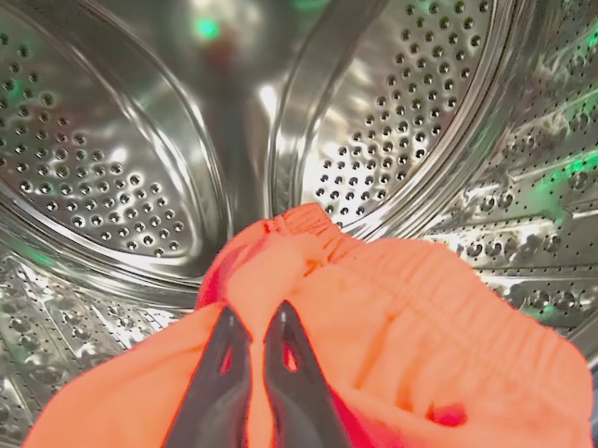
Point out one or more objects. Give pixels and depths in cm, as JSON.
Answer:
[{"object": "drum", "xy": [48, 143], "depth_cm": 38.9}]

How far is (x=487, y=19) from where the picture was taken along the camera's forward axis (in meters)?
0.40

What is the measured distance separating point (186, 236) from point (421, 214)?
0.24m

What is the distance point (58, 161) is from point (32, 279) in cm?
10.8

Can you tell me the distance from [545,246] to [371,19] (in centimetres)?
21.9

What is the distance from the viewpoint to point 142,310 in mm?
433

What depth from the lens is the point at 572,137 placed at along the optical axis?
1.147ft

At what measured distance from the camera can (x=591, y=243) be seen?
0.32m

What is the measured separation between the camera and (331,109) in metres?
0.40

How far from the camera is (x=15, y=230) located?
40.6cm

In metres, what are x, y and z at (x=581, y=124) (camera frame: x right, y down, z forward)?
(0.205, -0.073, 0.342)

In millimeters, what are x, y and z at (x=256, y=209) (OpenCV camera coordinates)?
(-41, -14, 424)

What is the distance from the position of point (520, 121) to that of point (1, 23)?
42.8 cm

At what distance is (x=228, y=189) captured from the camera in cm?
42.3

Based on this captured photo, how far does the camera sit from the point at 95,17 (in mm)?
328
